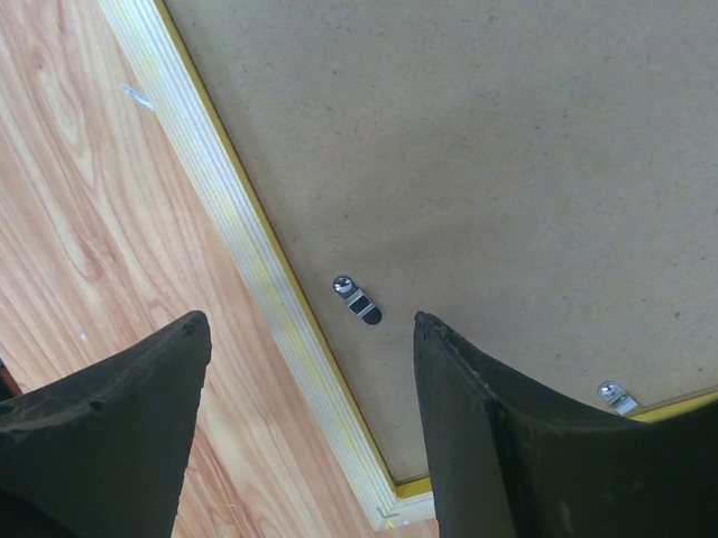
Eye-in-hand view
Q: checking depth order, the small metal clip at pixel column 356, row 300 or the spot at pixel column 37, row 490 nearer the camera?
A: spot at pixel column 37, row 490
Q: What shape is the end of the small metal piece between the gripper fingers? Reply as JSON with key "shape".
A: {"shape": "rounded"}
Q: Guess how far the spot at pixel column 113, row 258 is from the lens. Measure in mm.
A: 175
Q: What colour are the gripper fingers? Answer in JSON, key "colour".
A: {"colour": "black"}
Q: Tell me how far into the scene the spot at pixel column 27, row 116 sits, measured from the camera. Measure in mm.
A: 154
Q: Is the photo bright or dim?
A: The photo is fairly evenly lit, though the gripper fingers look dark.
